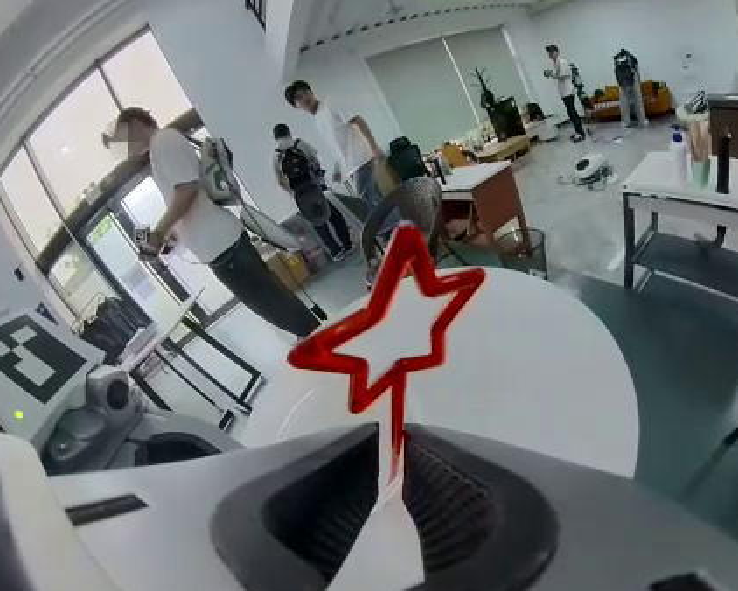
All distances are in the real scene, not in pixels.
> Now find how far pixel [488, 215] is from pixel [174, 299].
4.25 meters.
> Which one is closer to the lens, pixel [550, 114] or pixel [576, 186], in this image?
Pixel [576, 186].
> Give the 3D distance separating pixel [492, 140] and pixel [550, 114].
1.77 meters.
